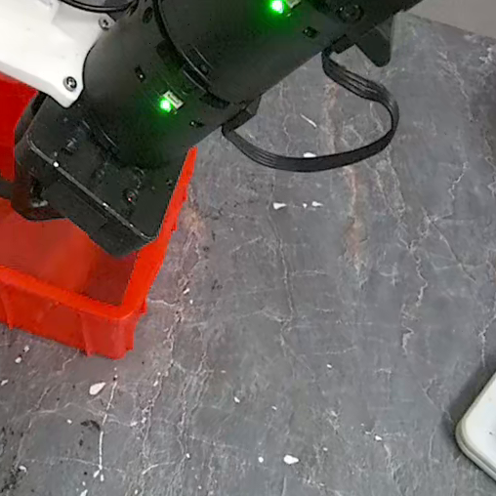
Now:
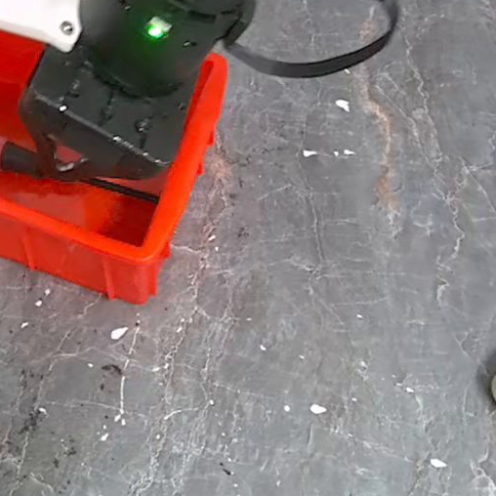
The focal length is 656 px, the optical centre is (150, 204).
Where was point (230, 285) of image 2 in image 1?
[205, 338]
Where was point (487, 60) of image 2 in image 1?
[446, 112]
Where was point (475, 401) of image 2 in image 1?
[440, 448]
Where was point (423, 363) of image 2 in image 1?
[390, 411]
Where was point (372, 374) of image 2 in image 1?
[342, 423]
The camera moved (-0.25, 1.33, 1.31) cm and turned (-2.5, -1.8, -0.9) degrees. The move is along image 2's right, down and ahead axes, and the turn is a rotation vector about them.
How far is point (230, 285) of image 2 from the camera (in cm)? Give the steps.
Match in image 1: (205, 338)
Lens distortion: small, but non-square pixels can throw off triangulation
Depth ≈ 35.7 cm
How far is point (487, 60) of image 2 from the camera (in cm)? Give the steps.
Match in image 1: (446, 112)
Lens distortion: small, but non-square pixels can throw off triangulation
Depth ≈ 45.1 cm
